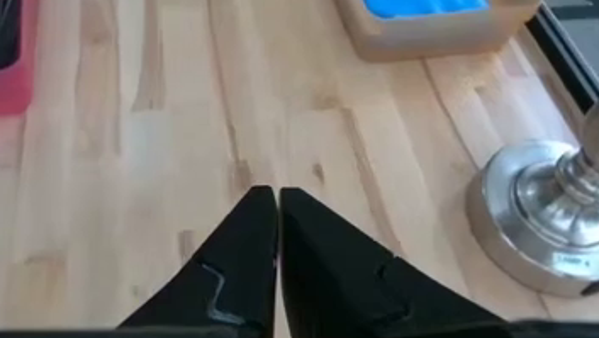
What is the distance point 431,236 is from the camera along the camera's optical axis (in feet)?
1.571

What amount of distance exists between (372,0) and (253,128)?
0.614 ft

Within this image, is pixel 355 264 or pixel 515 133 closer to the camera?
pixel 355 264

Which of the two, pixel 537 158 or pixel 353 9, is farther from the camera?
pixel 353 9

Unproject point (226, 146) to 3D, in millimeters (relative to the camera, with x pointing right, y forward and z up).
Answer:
(-67, 499, 21)

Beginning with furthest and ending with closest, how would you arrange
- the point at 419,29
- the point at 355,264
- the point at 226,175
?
1. the point at 419,29
2. the point at 226,175
3. the point at 355,264

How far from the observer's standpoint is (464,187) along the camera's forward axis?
51.0 centimetres

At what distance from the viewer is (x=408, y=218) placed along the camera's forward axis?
485 millimetres

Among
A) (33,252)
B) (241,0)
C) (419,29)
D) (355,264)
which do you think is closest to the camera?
(355,264)

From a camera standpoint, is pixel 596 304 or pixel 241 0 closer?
pixel 596 304

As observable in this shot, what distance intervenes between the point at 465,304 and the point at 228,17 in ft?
1.846

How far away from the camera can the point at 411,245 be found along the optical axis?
0.471 meters

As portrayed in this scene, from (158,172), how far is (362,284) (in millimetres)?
426

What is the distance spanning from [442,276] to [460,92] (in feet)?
0.663

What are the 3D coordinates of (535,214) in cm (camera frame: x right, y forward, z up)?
(18.1, 45.6, -3.4)

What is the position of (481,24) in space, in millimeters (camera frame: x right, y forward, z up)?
(179, 561, 144)

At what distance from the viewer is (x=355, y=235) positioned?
84mm

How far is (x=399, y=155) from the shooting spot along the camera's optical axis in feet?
1.704

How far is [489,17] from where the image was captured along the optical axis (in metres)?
0.553

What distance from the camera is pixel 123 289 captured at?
0.416m

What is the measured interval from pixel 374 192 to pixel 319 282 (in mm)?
420

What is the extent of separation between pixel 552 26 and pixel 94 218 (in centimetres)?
51.9

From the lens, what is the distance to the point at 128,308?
0.409 metres
